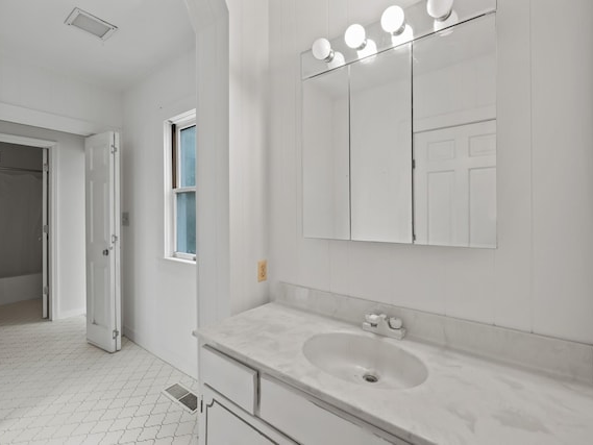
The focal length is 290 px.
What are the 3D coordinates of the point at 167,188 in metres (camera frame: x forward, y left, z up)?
(2.46, 1.10, 0.29)

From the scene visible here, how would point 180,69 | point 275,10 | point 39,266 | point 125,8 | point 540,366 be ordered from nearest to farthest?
point 540,366 < point 275,10 < point 125,8 < point 180,69 < point 39,266

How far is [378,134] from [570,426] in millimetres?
973

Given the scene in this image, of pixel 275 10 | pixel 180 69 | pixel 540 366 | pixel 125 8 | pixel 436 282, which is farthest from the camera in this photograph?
pixel 180 69

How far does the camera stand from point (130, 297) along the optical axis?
2905 millimetres

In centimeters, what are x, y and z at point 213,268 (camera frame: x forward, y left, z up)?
(143, 41, -23)

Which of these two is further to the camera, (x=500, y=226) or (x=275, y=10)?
(x=275, y=10)

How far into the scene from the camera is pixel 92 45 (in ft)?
7.36

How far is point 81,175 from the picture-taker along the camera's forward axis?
352 centimetres

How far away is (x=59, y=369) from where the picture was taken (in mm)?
2349

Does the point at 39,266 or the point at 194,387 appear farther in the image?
the point at 39,266

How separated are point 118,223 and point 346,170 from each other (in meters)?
2.36

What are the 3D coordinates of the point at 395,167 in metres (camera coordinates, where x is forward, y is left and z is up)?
(1.12, -0.37, 0.21)

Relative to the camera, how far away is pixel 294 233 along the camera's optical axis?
1444mm

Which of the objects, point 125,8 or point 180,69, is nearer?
point 125,8

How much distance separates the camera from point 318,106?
134cm

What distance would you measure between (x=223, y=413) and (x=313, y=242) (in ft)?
2.48

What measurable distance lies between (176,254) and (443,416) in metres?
2.28

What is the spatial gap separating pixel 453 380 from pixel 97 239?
122 inches

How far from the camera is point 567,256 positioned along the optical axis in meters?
0.84

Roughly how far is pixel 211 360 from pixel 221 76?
1223 millimetres

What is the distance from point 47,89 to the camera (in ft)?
8.40

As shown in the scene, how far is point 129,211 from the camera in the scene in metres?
2.87
